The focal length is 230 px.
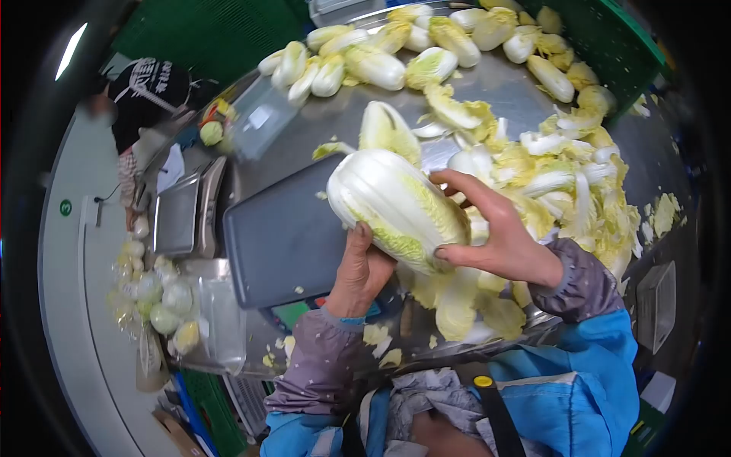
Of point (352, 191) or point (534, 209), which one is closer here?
point (352, 191)

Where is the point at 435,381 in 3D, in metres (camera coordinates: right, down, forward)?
(0.095, 0.182, 0.234)

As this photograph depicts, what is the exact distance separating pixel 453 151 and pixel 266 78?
73.7 centimetres

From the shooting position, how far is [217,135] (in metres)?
0.706

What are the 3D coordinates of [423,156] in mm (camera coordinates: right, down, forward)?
(152, -183, 513)

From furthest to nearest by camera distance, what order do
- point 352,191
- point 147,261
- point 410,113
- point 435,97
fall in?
point 147,261
point 410,113
point 435,97
point 352,191

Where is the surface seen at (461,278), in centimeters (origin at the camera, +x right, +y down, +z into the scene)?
(16.9, 7.4, 35.4)

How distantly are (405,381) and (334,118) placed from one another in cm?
65.5

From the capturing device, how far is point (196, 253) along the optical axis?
23.30 inches

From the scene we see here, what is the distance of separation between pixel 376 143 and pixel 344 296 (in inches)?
14.01

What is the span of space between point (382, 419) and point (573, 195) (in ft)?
1.748

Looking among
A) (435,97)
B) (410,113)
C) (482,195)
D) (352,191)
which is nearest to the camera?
(482,195)

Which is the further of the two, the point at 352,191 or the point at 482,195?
the point at 352,191

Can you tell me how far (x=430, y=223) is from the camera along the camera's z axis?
0.222m

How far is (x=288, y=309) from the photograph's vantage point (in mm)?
480

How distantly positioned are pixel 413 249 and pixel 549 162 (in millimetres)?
440

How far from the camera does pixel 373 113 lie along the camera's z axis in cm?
50.5

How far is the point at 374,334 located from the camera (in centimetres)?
47.3

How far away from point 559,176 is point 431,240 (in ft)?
1.301

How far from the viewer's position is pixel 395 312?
18.48 inches

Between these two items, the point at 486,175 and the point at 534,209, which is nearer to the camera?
the point at 534,209

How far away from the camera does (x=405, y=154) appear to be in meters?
0.475

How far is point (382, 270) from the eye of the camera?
27.9 centimetres
